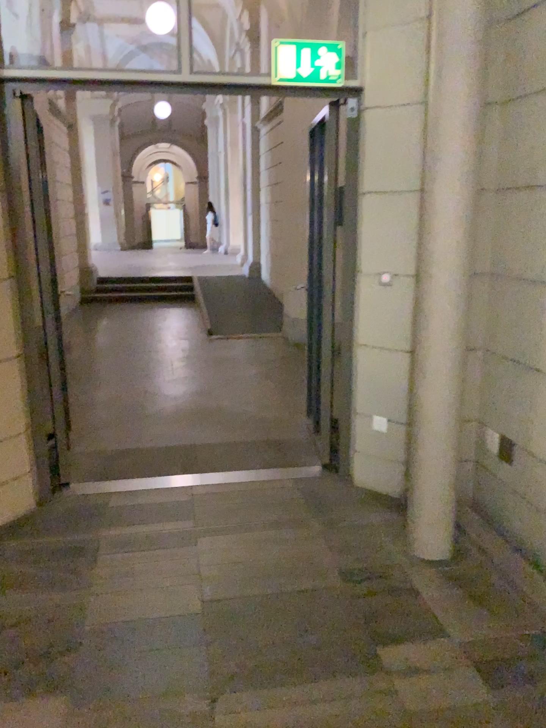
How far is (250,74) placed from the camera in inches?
119

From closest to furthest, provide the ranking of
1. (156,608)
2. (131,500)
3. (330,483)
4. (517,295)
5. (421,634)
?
(421,634), (156,608), (517,295), (131,500), (330,483)

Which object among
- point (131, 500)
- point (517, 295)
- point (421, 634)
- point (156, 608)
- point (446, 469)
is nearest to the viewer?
point (421, 634)

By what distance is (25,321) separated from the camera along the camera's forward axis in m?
3.13

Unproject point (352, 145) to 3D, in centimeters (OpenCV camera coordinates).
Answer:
(43, -113, 324)

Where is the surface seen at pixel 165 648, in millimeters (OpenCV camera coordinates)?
(-387, 1058, 2186)

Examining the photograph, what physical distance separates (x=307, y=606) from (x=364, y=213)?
196cm

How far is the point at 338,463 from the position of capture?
12.3ft

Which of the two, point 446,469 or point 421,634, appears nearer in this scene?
point 421,634

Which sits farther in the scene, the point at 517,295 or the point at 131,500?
the point at 131,500

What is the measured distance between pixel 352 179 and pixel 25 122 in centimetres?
168

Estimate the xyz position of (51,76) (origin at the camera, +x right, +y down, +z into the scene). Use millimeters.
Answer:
(-1057, -1338, 2895)

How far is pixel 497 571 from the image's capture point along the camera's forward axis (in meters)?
2.65

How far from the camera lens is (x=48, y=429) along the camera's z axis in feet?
10.6

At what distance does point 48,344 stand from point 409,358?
1.86 m

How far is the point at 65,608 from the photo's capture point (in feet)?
7.88

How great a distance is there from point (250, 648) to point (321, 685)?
0.30m

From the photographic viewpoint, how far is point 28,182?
3.00 m

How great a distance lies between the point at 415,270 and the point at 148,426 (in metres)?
2.54

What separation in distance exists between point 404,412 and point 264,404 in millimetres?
1997

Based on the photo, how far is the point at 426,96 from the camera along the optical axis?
2432mm

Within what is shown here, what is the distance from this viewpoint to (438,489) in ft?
8.71

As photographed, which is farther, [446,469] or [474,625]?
[446,469]
